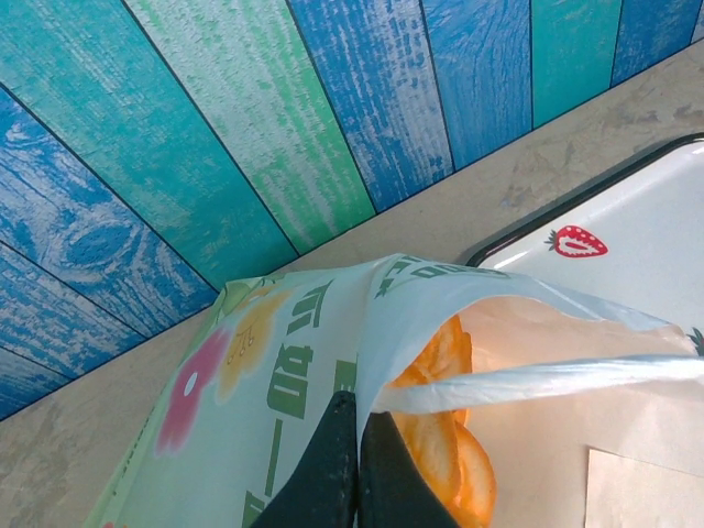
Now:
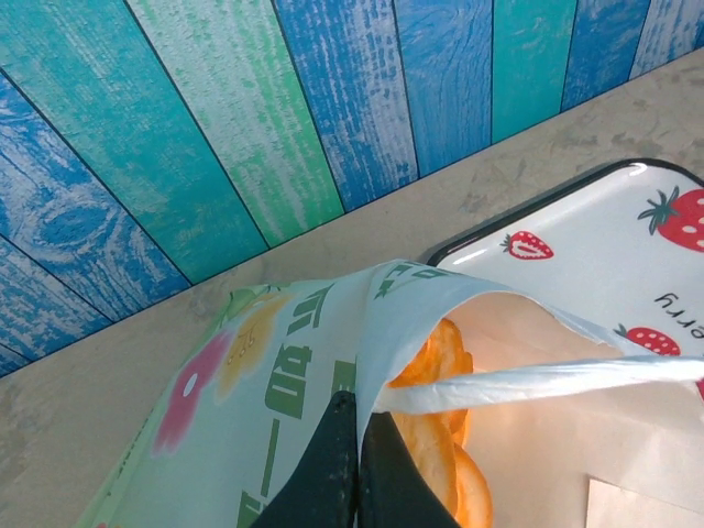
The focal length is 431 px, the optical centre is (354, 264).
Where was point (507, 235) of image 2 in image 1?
[552, 231]
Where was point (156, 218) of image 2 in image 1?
[181, 232]
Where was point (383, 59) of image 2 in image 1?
[409, 46]
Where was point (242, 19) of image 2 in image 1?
[253, 16]
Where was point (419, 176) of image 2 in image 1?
[455, 169]
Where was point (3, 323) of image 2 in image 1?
[41, 345]
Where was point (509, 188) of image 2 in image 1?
[556, 177]
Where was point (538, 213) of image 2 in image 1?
[591, 204]
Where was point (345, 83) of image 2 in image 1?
[369, 75]
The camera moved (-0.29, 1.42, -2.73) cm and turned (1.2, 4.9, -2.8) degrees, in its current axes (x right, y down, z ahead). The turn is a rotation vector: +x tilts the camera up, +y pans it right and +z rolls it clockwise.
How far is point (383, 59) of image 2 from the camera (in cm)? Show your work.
In image 1: (409, 46)
Lens distortion: small
Corrected for the turn = (409, 46) rotated by (-1.2, -4.9, 2.8) degrees = (382, 61)
Shift in y = 61 - 59 = 2 px, too small to triangulate
Estimated depth ≈ 38.3 cm
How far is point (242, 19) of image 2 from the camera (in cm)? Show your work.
In image 1: (253, 16)
Lens distortion: small
Corrected for the turn = (253, 16) rotated by (-1.2, -4.9, 2.8) degrees = (227, 17)
Shift in x = 227 - 242 = -15 px
Pixels from centre = 227 - 354 = -127 px
Depth = (focal length * move right - pixels from centre * move ahead) / shift = (431 * (-0.29) - (-127) * (-2.73)) / (-15) = (-124.99 - 346.71) / (-15) = -471.7 / (-15) = 31.4 cm
